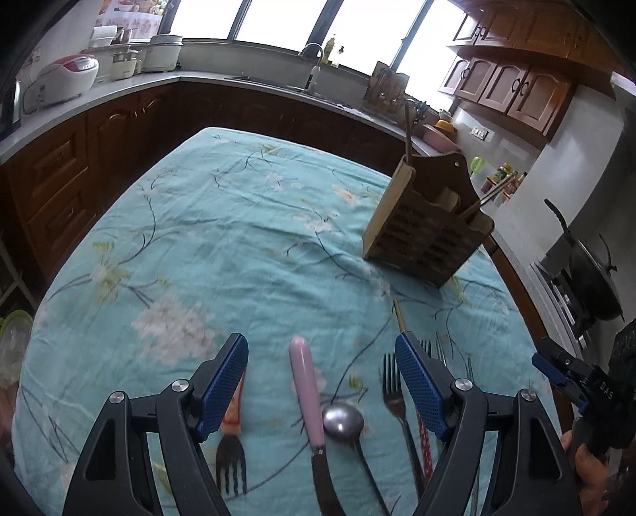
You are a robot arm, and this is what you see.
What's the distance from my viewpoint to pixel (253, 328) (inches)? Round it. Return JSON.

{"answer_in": 8}

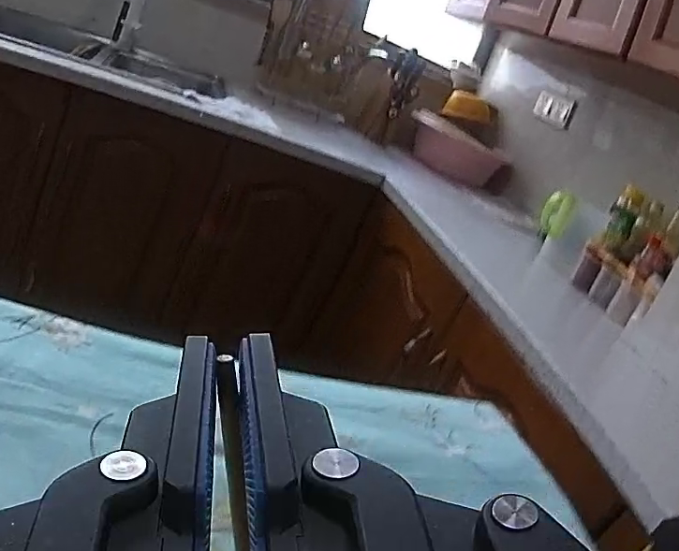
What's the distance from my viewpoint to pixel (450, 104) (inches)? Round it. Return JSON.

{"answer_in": 66}

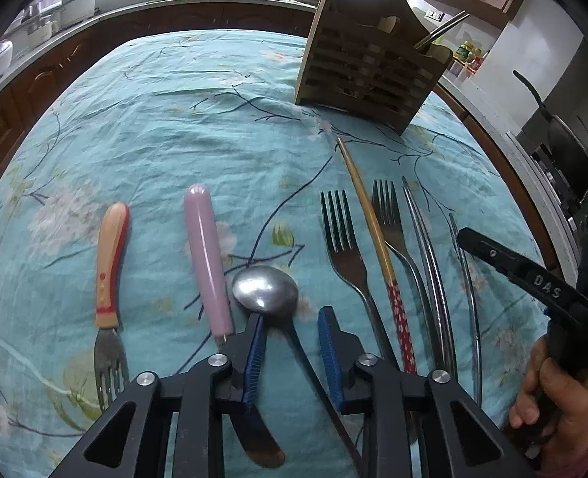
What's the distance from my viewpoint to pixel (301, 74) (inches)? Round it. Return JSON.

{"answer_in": 9}

